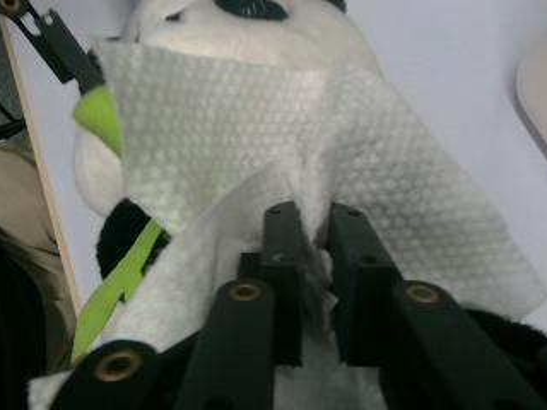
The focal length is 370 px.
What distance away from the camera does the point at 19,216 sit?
1.016ft

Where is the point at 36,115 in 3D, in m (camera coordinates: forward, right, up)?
(0.237, -0.152, 0.058)

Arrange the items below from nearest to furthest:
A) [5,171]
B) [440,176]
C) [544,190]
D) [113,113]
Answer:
[113,113] → [440,176] → [544,190] → [5,171]

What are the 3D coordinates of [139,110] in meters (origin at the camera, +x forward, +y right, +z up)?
(0.090, -0.033, 0.023)

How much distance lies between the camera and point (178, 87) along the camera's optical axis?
0.314 ft

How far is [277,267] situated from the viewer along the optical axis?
74mm

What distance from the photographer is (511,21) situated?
0.778 ft

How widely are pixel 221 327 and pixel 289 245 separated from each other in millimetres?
28

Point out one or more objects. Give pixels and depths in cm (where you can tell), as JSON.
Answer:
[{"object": "green leaf", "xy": [99, 117]}, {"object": "white wipe", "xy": [288, 161], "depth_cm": 11.8}]

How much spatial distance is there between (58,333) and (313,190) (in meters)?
0.304

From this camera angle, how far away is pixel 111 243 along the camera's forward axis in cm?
10.5

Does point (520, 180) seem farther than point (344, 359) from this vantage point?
Yes

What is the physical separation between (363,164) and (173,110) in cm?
5.8

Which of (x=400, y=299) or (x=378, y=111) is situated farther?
(x=378, y=111)

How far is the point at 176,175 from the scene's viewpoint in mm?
96

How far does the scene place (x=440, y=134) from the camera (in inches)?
8.72

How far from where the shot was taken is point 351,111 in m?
0.109

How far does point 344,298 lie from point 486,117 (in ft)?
0.648
